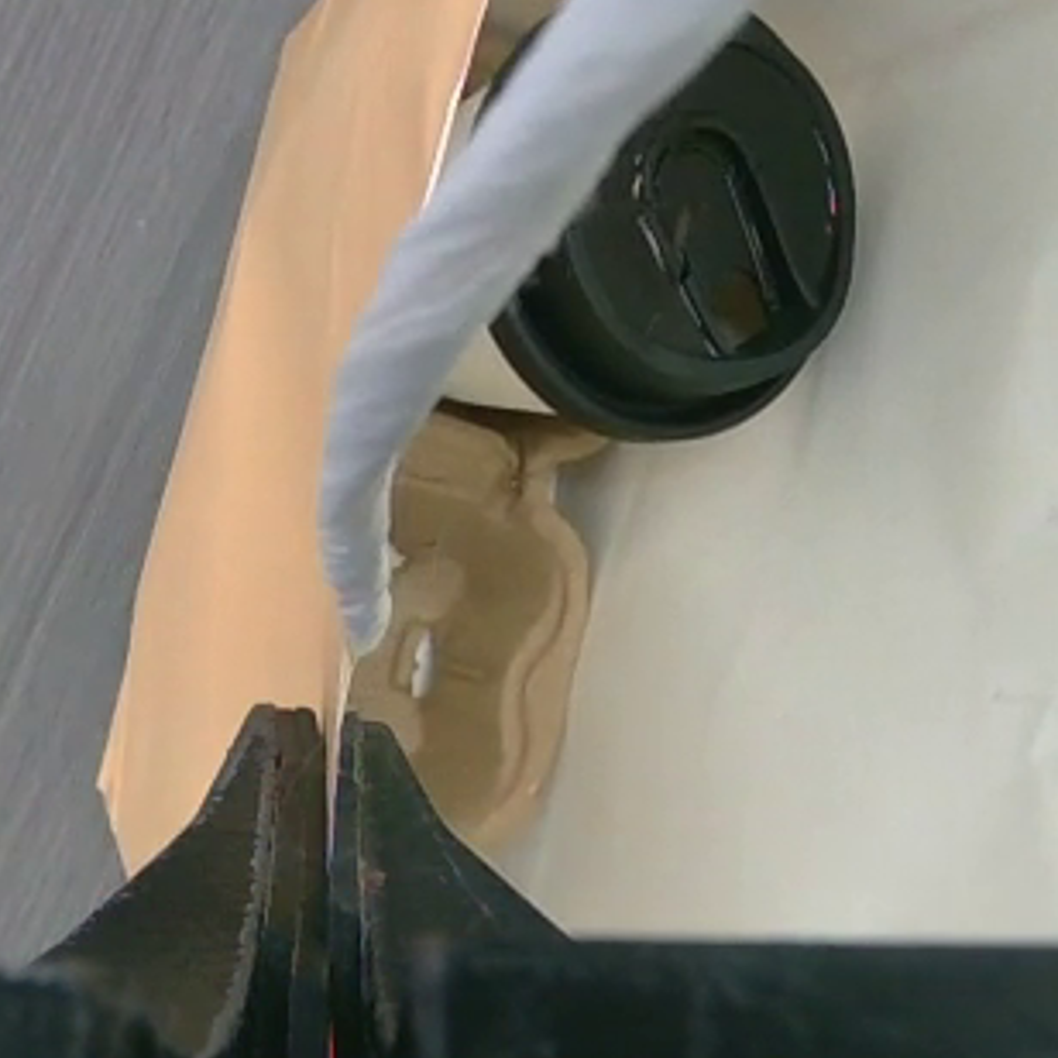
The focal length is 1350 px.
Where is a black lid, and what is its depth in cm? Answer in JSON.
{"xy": [688, 293], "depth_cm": 25.9}
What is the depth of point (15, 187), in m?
0.429
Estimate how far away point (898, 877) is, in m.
0.242
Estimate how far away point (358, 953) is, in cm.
8.4
